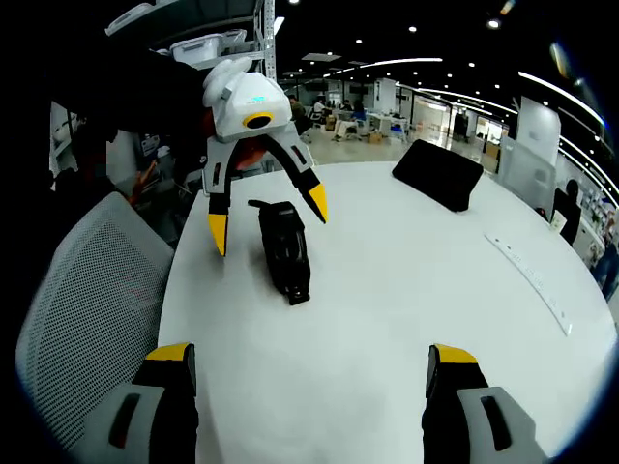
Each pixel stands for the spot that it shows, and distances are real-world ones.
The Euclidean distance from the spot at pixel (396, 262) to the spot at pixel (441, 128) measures 610 centimeters.
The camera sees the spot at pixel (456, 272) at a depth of 24 centimeters.
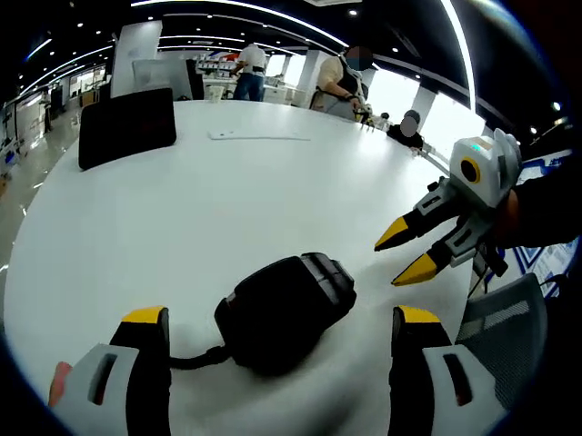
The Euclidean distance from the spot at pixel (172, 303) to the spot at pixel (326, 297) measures 13 centimeters.
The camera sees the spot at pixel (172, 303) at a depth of 13 centimeters.
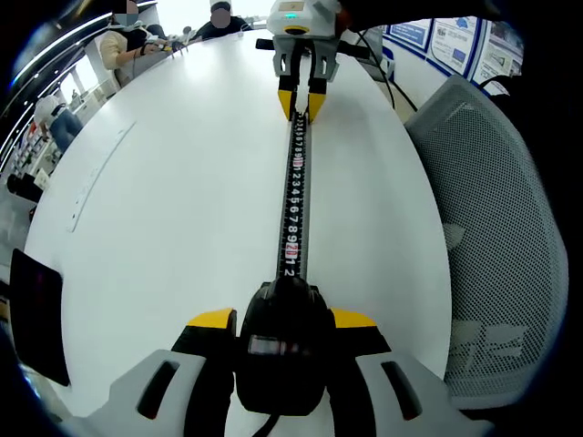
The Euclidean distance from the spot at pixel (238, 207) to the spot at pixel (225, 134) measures 14 centimeters.
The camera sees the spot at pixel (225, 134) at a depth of 26 centimeters.
